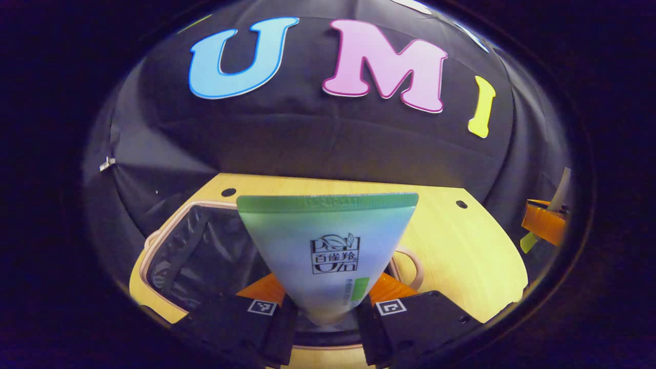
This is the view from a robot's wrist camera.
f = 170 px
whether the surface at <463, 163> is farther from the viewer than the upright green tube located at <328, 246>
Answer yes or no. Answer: yes
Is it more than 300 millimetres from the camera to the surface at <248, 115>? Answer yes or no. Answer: yes
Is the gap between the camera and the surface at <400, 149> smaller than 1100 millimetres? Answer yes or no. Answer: yes
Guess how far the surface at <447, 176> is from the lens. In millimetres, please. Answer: 540 millimetres
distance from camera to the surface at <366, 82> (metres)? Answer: 0.320 metres
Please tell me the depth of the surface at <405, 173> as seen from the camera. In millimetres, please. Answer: 542 millimetres
